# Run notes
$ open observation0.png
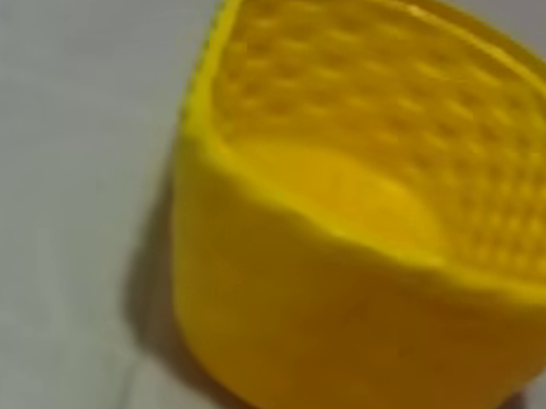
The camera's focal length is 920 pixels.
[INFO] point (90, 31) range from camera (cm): 52
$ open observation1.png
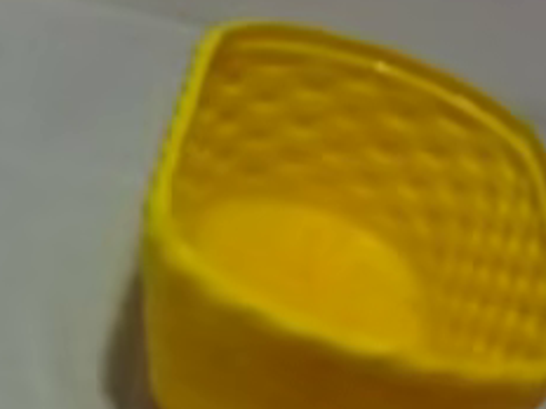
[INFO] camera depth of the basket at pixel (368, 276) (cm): 49
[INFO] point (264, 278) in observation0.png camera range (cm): 29
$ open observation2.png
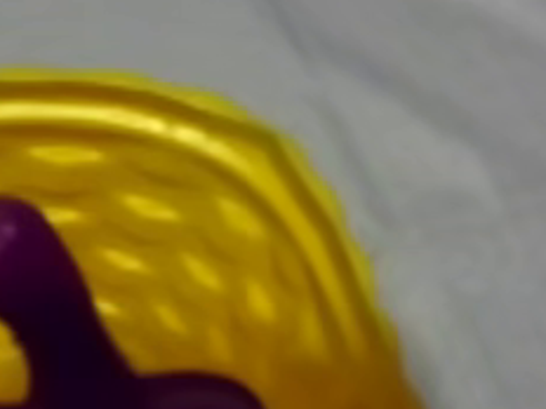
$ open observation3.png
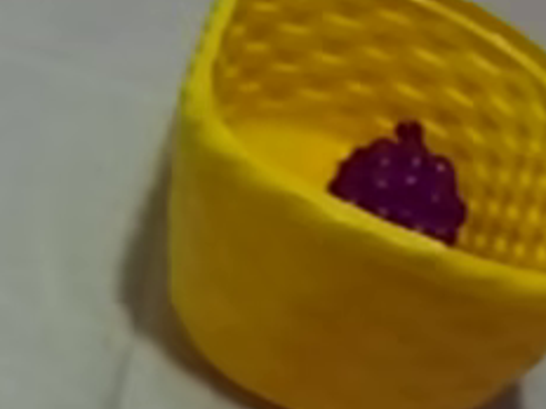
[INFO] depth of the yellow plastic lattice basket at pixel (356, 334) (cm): 30
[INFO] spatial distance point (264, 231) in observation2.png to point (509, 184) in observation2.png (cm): 14
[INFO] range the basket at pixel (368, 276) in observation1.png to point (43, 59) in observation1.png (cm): 25
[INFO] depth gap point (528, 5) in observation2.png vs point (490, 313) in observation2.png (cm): 6
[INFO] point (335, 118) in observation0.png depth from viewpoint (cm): 49
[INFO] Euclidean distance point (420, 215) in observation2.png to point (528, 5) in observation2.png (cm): 11
